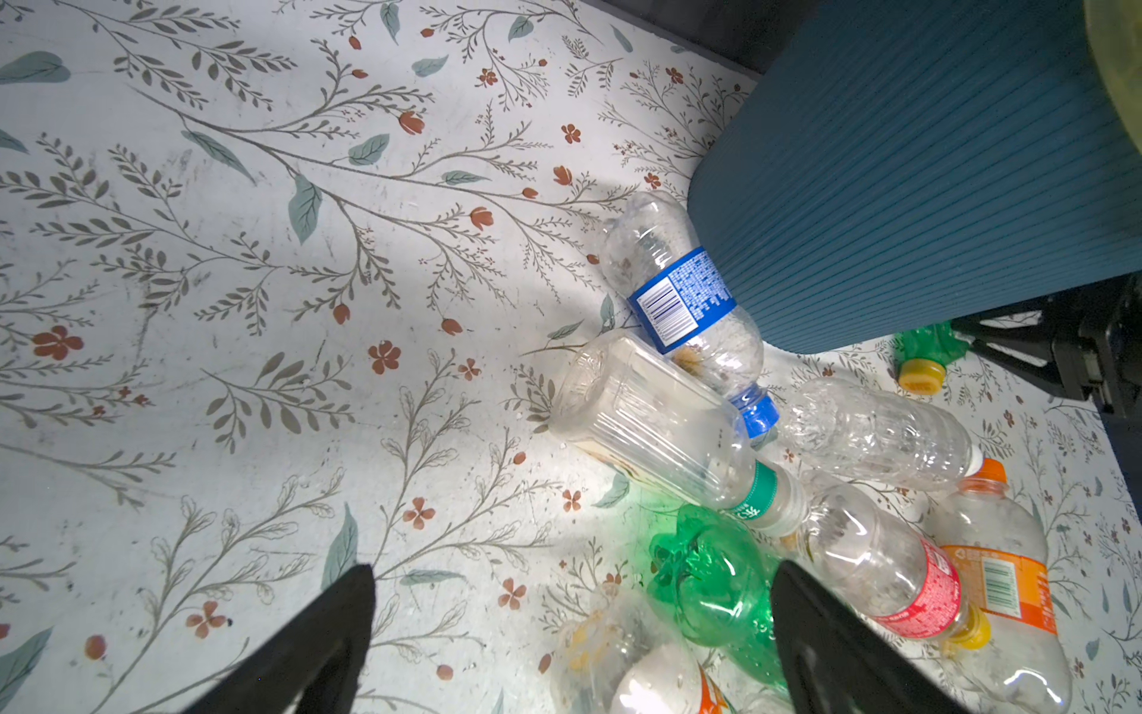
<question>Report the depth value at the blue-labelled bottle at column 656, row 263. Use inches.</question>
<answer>About 9.4 in.</answer>
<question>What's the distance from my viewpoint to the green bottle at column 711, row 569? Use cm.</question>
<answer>Looks like 19.8 cm.</answer>
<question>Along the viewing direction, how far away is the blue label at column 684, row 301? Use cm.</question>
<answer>Depth: 23.7 cm.</answer>
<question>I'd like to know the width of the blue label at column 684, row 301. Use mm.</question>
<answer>I'd put it at 54 mm.</answer>
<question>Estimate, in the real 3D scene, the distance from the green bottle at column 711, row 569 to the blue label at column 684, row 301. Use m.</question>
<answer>Somewhere around 0.134 m.</answer>
